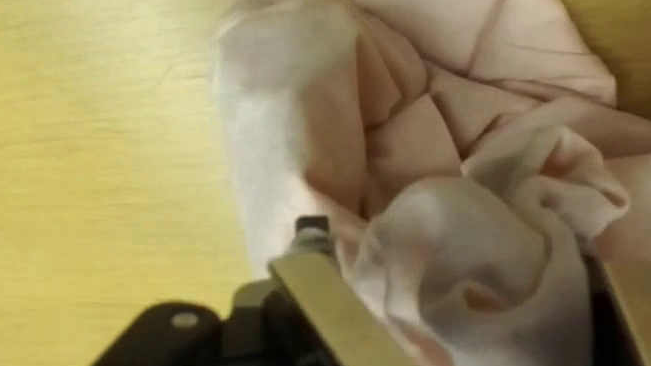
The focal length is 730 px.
is the point at <189, 48> nearer to camera compared to the point at <527, 364>
(Y/N)
N

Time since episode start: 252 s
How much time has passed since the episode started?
252 seconds have passed since the episode started.

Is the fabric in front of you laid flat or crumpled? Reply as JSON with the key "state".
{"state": "crumpled"}

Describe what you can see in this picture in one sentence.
A crumpled piece of pale pink fabric lies on a yellowish wooden surface, with parts of a gripper reaching in at the bottom.

How much distance separates the camera from the peach shirt at pixel <481, 36>?
10.6 in

Distance of the point at <77, 32> from the lens?
13.1 in

